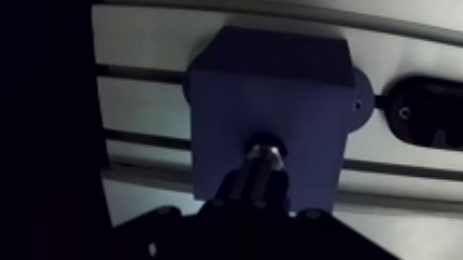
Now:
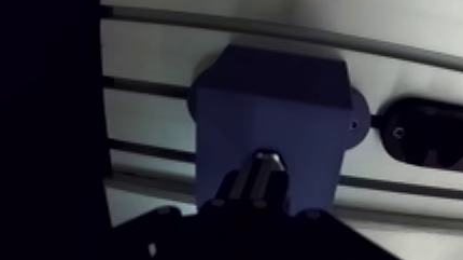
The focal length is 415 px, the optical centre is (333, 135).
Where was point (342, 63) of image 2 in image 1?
[344, 41]
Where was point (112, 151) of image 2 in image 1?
[108, 141]
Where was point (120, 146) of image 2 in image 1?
[116, 135]
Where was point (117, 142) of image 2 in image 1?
[113, 132]
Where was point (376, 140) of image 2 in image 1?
[381, 121]
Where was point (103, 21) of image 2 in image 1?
[95, 6]
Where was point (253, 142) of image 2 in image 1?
[251, 126]
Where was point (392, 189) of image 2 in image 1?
[398, 172]
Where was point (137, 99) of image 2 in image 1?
[132, 87]
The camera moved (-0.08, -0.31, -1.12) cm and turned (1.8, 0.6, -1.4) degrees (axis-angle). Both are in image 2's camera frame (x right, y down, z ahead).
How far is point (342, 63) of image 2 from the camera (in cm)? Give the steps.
In image 1: (344, 41)
Lens distortion: small
Corrected for the turn = (344, 41) rotated by (-1.8, -0.6, 1.4) degrees = (342, 55)
Parallax in y = 55 - 63 = -8 px, too small to triangulate
Depth ≈ 25.0 cm
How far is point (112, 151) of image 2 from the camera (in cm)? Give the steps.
In image 1: (108, 141)
Lens distortion: too large to triangulate
Depth ≈ 28.0 cm
